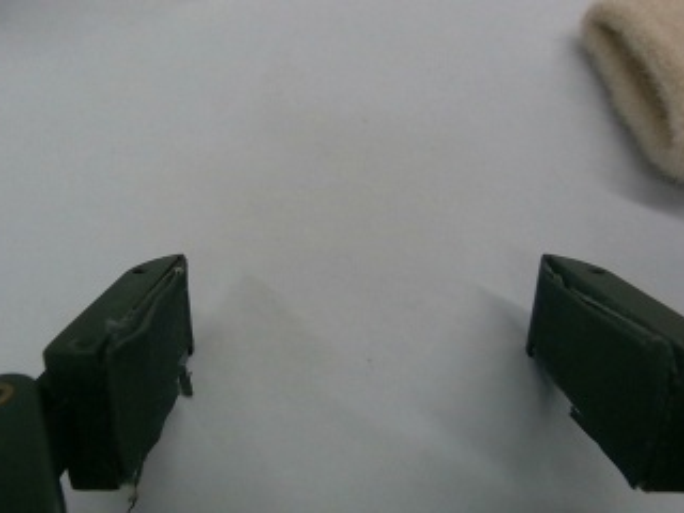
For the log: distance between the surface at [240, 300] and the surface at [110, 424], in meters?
about 0.051m

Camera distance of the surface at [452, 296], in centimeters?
about 11.5cm

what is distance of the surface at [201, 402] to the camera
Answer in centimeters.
about 9.9cm

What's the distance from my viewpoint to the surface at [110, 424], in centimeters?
about 6.2cm

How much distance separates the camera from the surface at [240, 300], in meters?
about 0.111m

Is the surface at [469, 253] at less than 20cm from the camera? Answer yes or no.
yes

